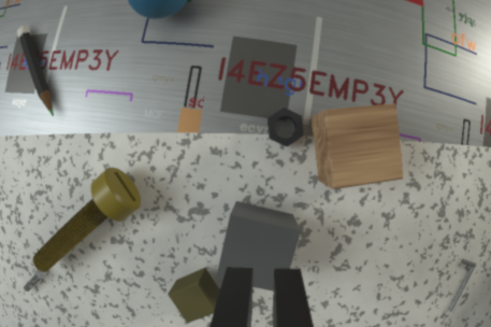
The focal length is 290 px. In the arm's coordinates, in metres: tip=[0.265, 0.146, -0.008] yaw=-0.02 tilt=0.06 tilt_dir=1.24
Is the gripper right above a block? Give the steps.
Block: at (259, 242)
Going straight down, the gripper lands at: (262, 258)
Offset right in the picture ≈ -0.001 m
Offset up in the picture ≈ 0.009 m
Picture right, in the arm's axes = (cos(yaw), sin(yaw)) = (cos(-0.02), sin(-0.02)) = (1.000, -0.020)
Picture up, in the arm's axes = (-sin(yaw), cos(yaw)) = (0.020, 1.000)
Move = offset right · picture right + offset up · picture up = -0.001 · (1.000, -0.020) + 0.009 · (0.020, 1.000) = (-0.001, 0.009) m
Target = tip + move = (0.265, 0.146) + (-0.001, 0.009) = (0.264, 0.155) m
Distance to move = √((-0.001)² + 0.009²) = 0.009 m
Lined up (within 0.02 m)? 0.009 < 0.02, so yes
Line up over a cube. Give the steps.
Cube: at (195, 295)
Going straight down, the gripper lands at: (262, 258)
Offset right in the picture ≈ -0.038 m
Offset up in the picture ≈ -0.031 m
Picture right, in the arm's axes = (cos(yaw), sin(yaw)) = (cos(-0.02), sin(-0.02)) = (1.000, -0.020)
Picture up, in the arm's axes = (-sin(yaw), cos(yaw)) = (0.020, 1.000)
Move = offset right · picture right + offset up · picture up = -0.038 · (1.000, -0.020) + (-0.031) · (0.020, 1.000) = (-0.039, -0.030) m
Target = tip + move = (0.265, 0.146) + (-0.039, -0.030) = (0.226, 0.116) m
Distance to move = √((-0.039)² + (-0.030)²) = 0.049 m
Lined up before moving (within 0.02 m)? 0.049 ≥ 0.02, so no
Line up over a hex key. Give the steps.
Hex key: at (464, 282)
Going straight down, the gripper lands at: (262, 258)
Offset right in the picture ≈ 0.159 m
Offset up in the picture ≈ -0.044 m
Picture right, in the arm's axes = (cos(yaw), sin(yaw)) = (cos(-0.02), sin(-0.02)) = (1.000, -0.020)
Picture up, in the arm's axes = (-sin(yaw), cos(yaw)) = (0.020, 1.000)
Move = offset right · picture right + offset up · picture up = 0.159 · (1.000, -0.020) + (-0.044) · (0.020, 1.000) = (0.158, -0.047) m
Target = tip + move = (0.265, 0.146) + (0.158, -0.047) = (0.423, 0.099) m
Distance to move = √(0.158² + (-0.047)²) = 0.165 m
Lined up before moving (within 0.02 m)? 0.165 ≥ 0.02, so no
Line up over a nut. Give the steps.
Nut: at (294, 118)
Going straight down, the gripper lands at: (262, 258)
Offset right in the picture ≈ 0.017 m
Offset up in the picture ≈ 0.070 m
Picture right, in the arm's axes = (cos(yaw), sin(yaw)) = (cos(-0.02), sin(-0.02)) = (1.000, -0.020)
Picture up, in the arm's axes = (-sin(yaw), cos(yaw)) = (0.020, 1.000)
Move = offset right · picture right + offset up · picture up = 0.017 · (1.000, -0.020) + 0.070 · (0.020, 1.000) = (0.018, 0.070) m
Target = tip + move = (0.265, 0.146) + (0.018, 0.070) = (0.283, 0.216) m
Distance to move = √(0.018² + 0.070²) = 0.072 m
Lined up before moving (within 0.02 m)? 0.072 ≥ 0.02, so no
